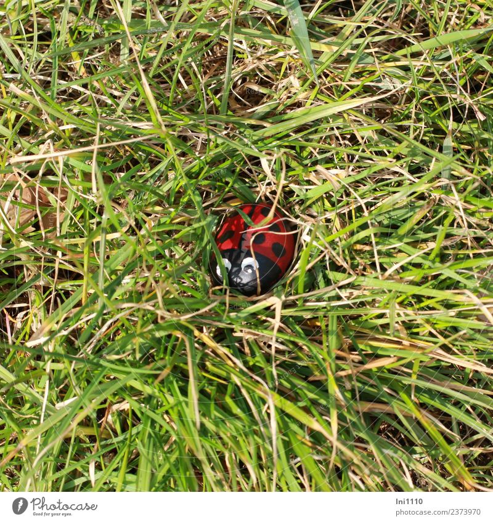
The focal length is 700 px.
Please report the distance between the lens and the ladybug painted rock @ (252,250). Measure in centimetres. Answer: roughly 46.7 cm
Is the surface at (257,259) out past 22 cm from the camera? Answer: yep
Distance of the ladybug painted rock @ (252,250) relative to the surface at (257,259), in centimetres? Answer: roughly 0.7 cm
